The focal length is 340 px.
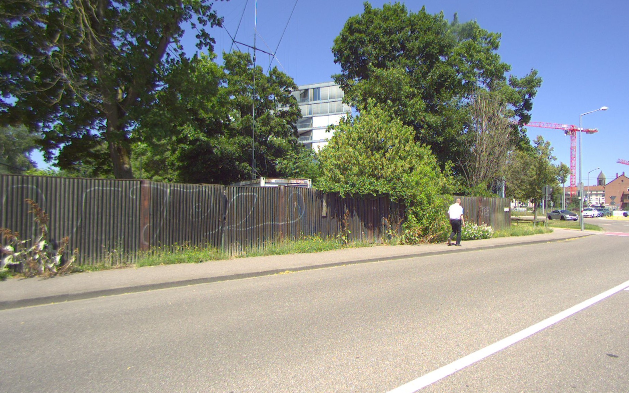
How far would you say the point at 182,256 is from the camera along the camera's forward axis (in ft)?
29.6

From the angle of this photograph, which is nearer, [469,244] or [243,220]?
[243,220]

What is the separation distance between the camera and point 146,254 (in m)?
8.64

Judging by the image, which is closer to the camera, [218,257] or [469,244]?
[218,257]

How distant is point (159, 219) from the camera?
9050 mm

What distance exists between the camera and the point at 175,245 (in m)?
9.13

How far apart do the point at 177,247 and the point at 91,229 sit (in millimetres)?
1956

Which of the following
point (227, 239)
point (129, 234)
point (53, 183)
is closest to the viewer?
point (53, 183)

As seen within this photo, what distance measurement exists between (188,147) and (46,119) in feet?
42.0

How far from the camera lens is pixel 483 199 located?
18404 mm

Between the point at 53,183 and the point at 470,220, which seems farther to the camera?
the point at 470,220

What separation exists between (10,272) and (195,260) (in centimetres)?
364

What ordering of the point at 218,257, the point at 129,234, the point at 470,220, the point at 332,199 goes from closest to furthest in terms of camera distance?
the point at 129,234, the point at 218,257, the point at 332,199, the point at 470,220

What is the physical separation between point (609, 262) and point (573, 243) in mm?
5821

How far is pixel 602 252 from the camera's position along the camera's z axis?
11.2 meters

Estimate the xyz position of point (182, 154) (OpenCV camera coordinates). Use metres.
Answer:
(-11.40, -3.45, 30.03)

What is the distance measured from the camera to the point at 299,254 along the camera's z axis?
9.95m

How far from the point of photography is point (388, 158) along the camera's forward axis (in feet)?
54.0

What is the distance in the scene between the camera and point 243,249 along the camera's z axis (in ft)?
33.2

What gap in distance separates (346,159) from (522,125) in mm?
14449

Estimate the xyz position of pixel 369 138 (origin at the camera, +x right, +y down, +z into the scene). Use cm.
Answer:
(281, -286, 1746)

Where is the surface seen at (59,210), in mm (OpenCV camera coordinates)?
(-5727, 313, 7875)

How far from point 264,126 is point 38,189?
2079 cm
